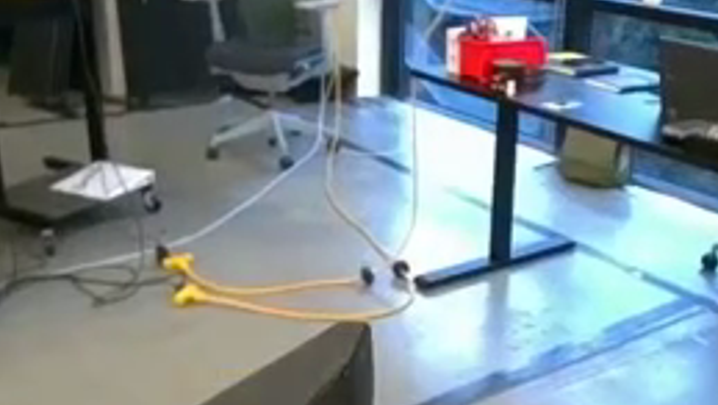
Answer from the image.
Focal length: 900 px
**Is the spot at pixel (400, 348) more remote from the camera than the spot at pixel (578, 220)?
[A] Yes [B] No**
B

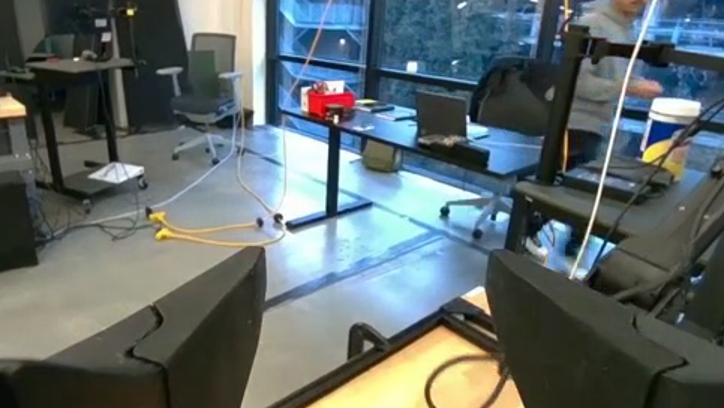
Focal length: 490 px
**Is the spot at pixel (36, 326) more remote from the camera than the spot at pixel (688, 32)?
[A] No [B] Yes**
A

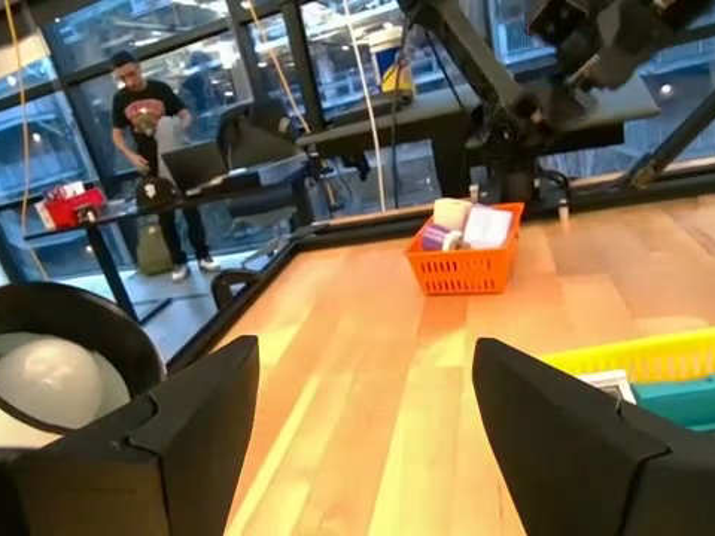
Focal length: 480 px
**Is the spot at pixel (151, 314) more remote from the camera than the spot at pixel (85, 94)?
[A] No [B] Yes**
A

